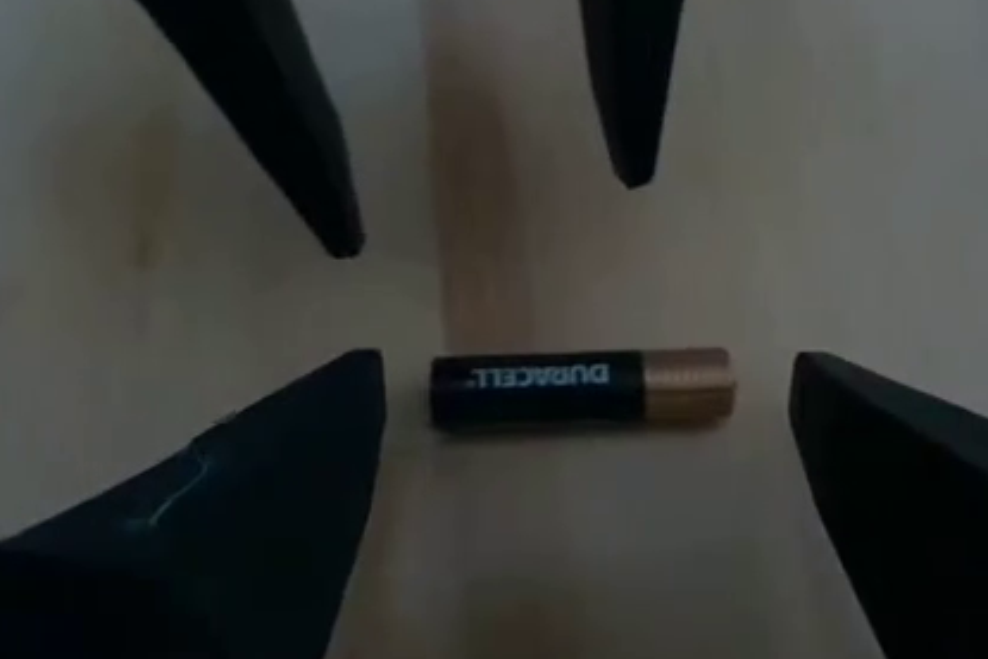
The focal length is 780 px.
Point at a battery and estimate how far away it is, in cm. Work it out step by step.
Pixel: (622, 386)
Opposite edges: (429, 394), (733, 385)
Size in pixels = sqrt((733 - 429)^2 + (394 - 385)^2) = 304 px
True size: about 4.4 cm
Distance from the camera = focal length * true size / size in pixels = 780 * 4.4 / 304 = 11.3 cm
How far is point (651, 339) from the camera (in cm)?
12.2
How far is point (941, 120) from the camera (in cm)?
14.2
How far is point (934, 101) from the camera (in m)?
0.14
